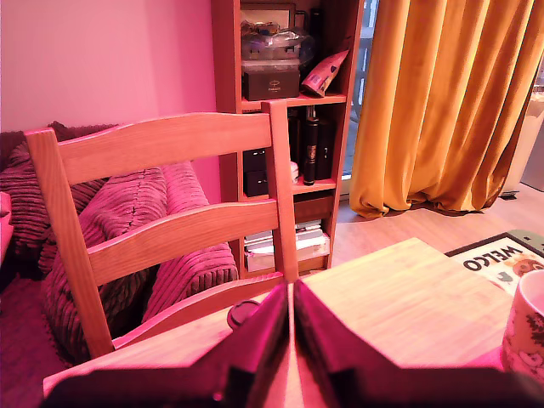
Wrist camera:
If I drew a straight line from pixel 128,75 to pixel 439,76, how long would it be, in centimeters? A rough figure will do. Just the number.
124
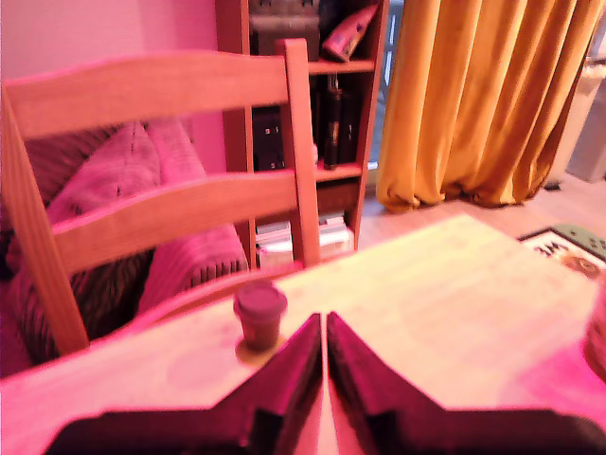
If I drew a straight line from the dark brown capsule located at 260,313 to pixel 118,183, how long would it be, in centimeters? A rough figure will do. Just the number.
55
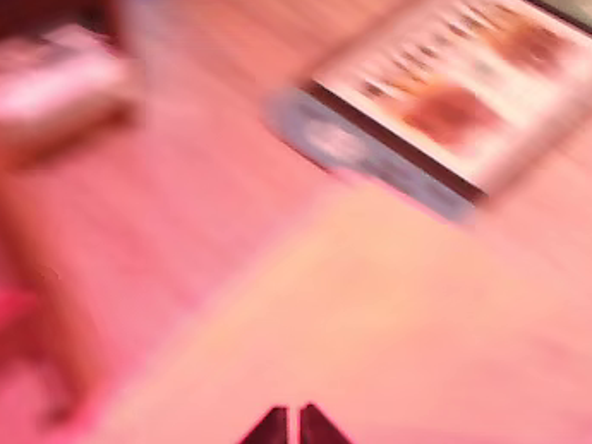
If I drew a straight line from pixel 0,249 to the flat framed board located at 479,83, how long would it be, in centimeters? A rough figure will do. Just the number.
130
